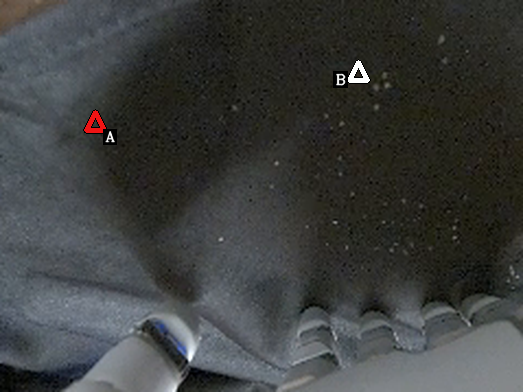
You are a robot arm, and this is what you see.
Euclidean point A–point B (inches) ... 2
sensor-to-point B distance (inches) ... 3
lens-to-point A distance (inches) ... 4
